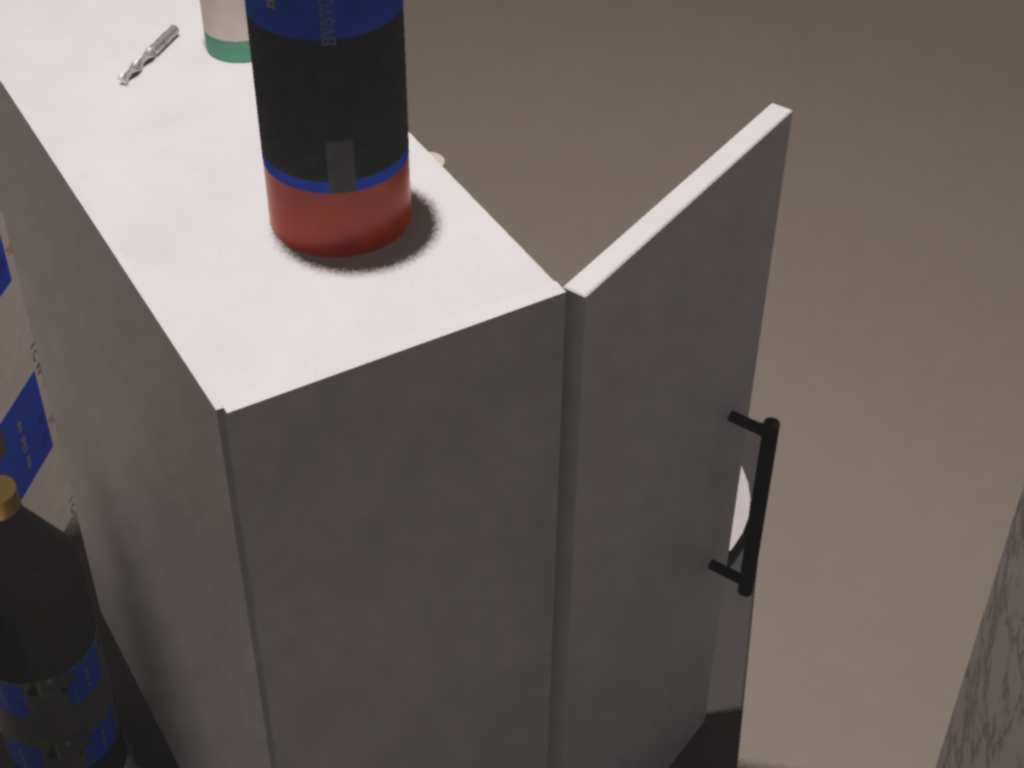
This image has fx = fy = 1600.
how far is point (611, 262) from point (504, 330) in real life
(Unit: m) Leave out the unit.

0.071

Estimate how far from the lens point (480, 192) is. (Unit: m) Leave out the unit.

3.421

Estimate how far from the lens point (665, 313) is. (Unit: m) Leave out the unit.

0.904

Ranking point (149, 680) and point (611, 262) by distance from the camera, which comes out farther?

point (149, 680)

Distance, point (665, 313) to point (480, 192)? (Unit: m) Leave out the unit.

2.549

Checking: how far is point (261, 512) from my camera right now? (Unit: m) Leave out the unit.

0.789

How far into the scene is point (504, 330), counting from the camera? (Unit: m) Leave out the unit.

0.802

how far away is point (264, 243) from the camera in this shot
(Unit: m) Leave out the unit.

0.837

